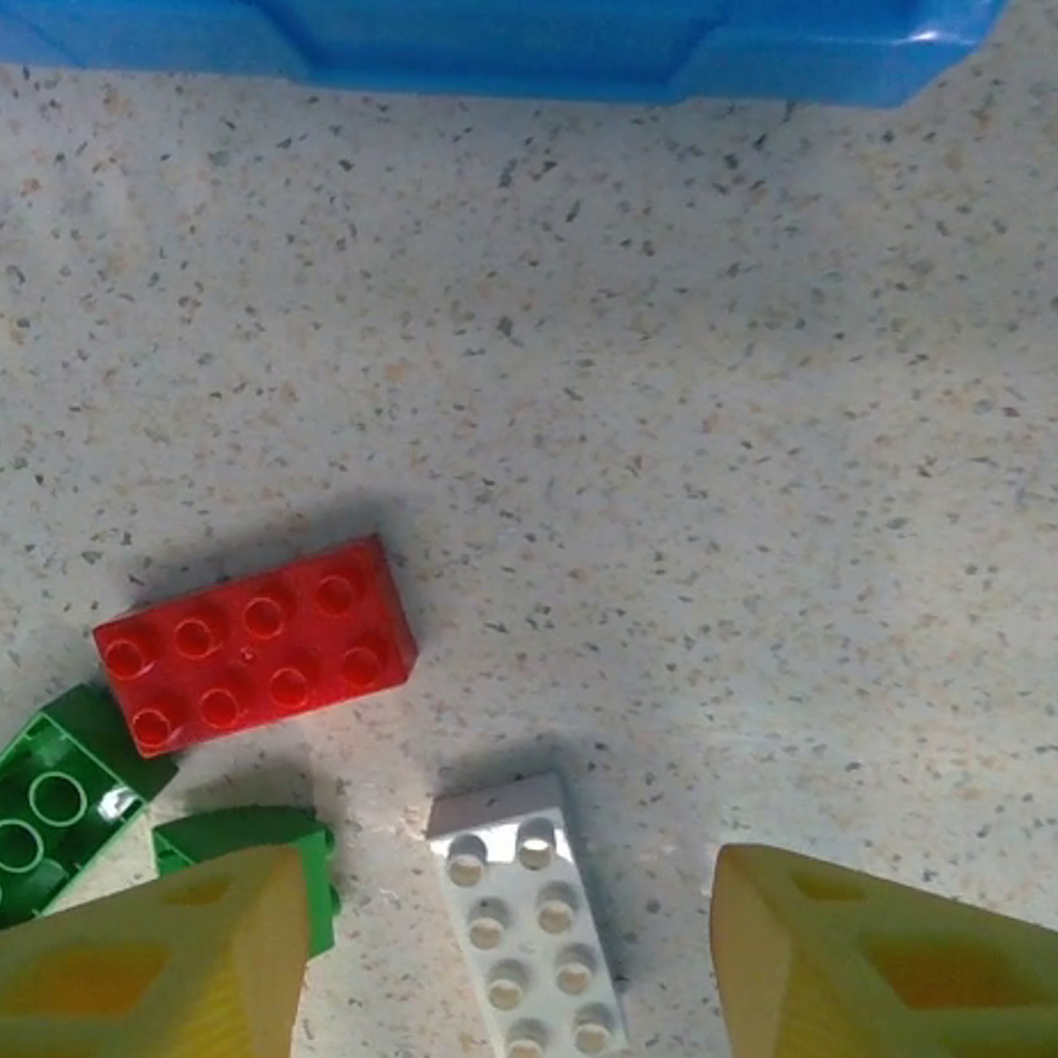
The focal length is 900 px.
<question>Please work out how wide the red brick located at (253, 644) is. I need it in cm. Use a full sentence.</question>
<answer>Side to side, the width of the red brick located at (253, 644) is about 3.2 cm.</answer>
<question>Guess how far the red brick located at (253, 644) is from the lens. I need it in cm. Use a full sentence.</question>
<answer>The red brick located at (253, 644) has a depth from the camera of 19.3 cm.</answer>
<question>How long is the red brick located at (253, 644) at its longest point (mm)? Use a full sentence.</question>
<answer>Judging from the image, the red brick located at (253, 644) is about 65 mm long.</answer>
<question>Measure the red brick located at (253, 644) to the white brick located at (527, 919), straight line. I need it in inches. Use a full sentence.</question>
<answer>The distance of the red brick located at (253, 644) from the white brick located at (527, 919) is about 3.4 in.</answer>
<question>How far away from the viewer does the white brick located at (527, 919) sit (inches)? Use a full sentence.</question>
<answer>In this image, the depth of the white brick located at (527, 919) is roughly 7.9 in.</answer>
